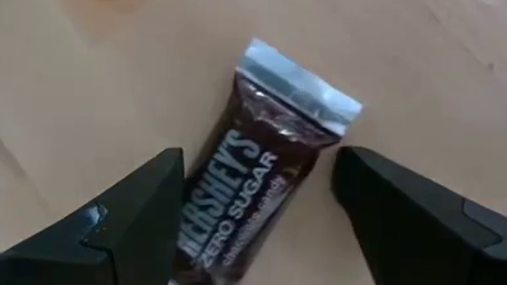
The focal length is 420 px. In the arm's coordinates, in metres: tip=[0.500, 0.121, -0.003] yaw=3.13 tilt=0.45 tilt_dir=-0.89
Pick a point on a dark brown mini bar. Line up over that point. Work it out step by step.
Dark brown mini bar: pixel (244, 194)
Going straight down, the gripper lands at: (276, 170)
Gap right in the picture: about -0.006 m
Gap up in the picture: about -0.004 m
Picture right, in the arm's axes = (cos(yaw), sin(yaw)) = (cos(3.13), sin(3.13)) = (-1.000, 0.012)
Picture up, in the arm's axes = (-sin(yaw), cos(yaw)) = (-0.012, -1.000)
Move = gap right * picture right + gap up * picture up = -0.006 * (-1.000, 0.012) + (-0.004) * (-0.012, -1.000) = (0.006, 0.004) m
Target = tip + move = (0.500, 0.121) + (0.006, 0.004) = (0.506, 0.125) m
Length of the move = sqrt(0.006^2 + 0.004^2) = 0.007 m
Lined up already (within 0.02 m)? 0.007 < 0.02, so yes
